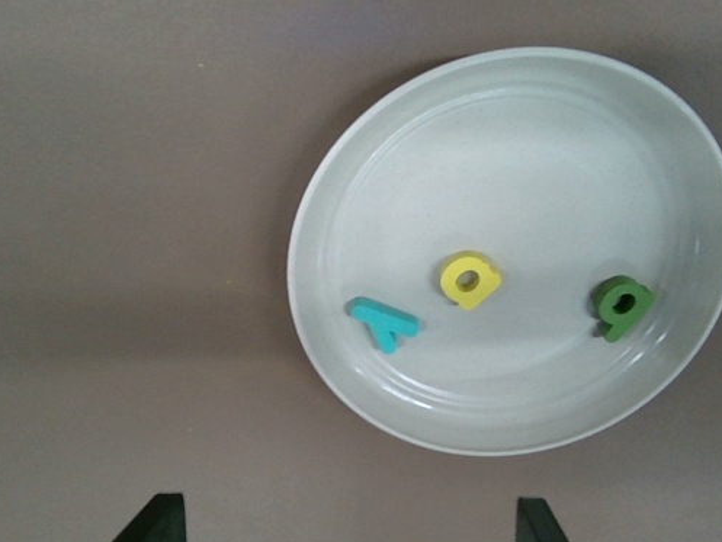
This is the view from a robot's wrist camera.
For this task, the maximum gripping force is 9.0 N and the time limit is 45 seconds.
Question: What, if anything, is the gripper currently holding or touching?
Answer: Nothing

Question: Which has the lower depth value, point (196, 491) or the green looped letter located at (622, 305)?
Answer: the green looped letter located at (622, 305)

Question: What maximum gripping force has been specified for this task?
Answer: The maximum gripping force is 9.0 N.

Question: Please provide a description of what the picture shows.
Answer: The picture shows a pale round plate on a plain brownish surface, holding one teal, one yellow and one green letter-shaped piece, with two dark gripper fingers visible at the bottom edge.

Question: How far off is the beige plate located at (361, 186) from whoever took this picture?
Answer: 24.6 cm

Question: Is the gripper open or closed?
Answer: The gripper is open.

